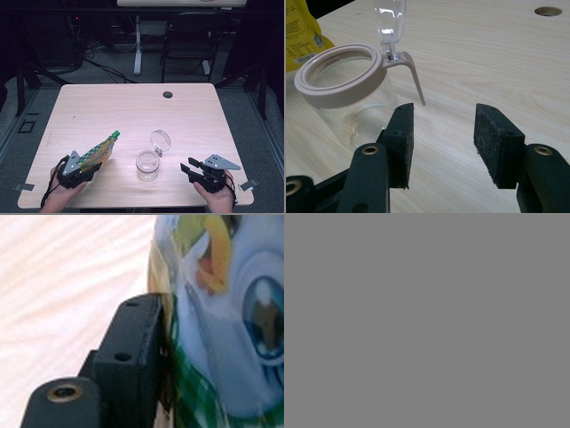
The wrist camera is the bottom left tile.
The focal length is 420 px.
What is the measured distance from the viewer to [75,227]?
0.266m

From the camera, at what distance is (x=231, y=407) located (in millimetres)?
72

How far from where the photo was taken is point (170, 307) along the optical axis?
3.84 inches

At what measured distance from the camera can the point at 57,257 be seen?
250 millimetres

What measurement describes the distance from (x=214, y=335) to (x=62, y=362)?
0.136m

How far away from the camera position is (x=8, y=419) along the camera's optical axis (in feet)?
0.614

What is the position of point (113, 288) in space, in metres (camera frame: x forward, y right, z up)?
(0.225, -0.014, 0.018)

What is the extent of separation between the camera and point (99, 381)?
8.6 cm

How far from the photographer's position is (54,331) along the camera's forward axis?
0.214 m

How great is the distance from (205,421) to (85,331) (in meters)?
0.135

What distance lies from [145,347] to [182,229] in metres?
0.026

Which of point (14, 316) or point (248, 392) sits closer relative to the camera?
point (248, 392)

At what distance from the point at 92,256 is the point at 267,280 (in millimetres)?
193

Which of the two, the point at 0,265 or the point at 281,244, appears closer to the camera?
the point at 281,244

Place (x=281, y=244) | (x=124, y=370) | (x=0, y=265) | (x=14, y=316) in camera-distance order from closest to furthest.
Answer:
(x=281, y=244)
(x=124, y=370)
(x=14, y=316)
(x=0, y=265)

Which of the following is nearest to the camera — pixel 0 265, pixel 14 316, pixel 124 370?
pixel 124 370

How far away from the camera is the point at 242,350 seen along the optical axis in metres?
0.068

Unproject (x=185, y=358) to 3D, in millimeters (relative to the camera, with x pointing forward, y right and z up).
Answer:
(88, 10, -8)

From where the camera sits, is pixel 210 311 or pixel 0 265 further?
pixel 0 265

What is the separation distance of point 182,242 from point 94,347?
122 millimetres

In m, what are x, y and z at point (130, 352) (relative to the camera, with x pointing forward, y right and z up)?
(0.088, -0.002, -0.007)

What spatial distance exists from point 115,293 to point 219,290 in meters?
0.152

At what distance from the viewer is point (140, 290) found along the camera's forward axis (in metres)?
0.220
